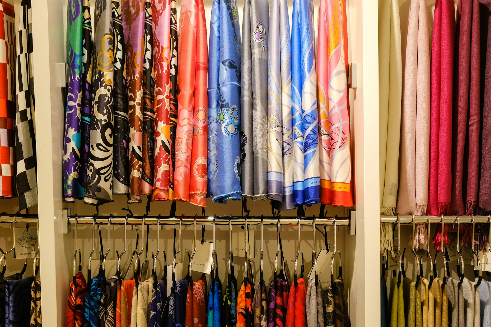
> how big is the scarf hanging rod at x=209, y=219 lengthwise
0.90 metres or so.
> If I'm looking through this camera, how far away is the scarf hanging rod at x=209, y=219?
Around 1.46 metres.
